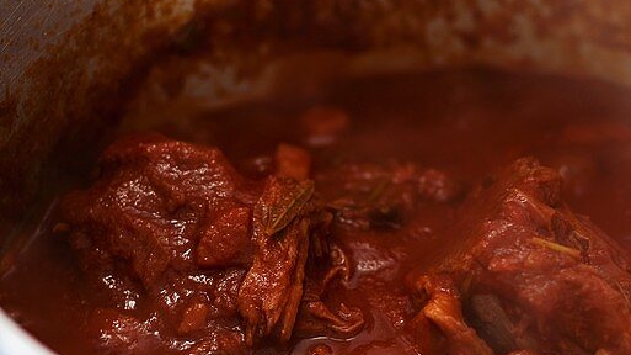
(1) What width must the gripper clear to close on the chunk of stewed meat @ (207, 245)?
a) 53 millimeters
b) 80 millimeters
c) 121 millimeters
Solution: b)
